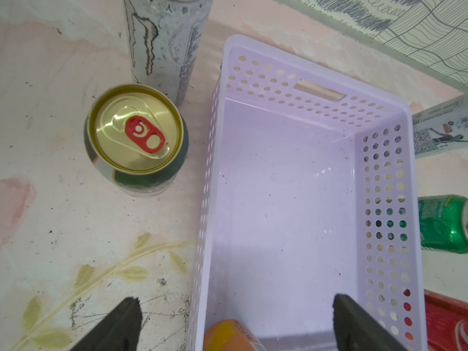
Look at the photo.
In gripper-forward terms, how far away is the tall silver-white can at column 163, row 40 from the tips (cm)?
11.3 centimetres in the pointing direction.
How big a vertical shift, in the tool frame, aims the gripper at the tall silver-white can at column 163, row 40 (cm)?
Target offset 10.0 centimetres up.
is the tall silver-white can at column 163, row 40 left of the jaws
yep
